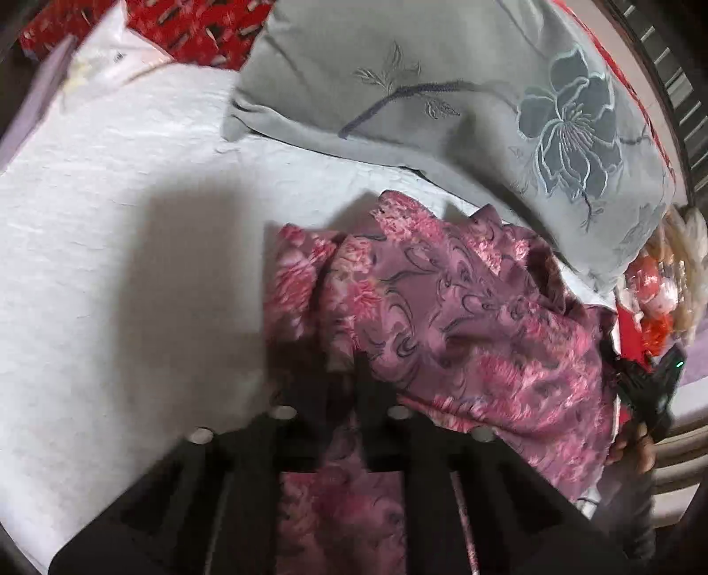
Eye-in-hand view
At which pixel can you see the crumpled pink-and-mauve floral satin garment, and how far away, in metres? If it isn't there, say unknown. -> (465, 310), 0.148 m
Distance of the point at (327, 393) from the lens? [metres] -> 0.090 m.
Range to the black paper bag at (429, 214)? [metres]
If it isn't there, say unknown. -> unknown
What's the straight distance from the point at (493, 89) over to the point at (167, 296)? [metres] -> 0.250 m.
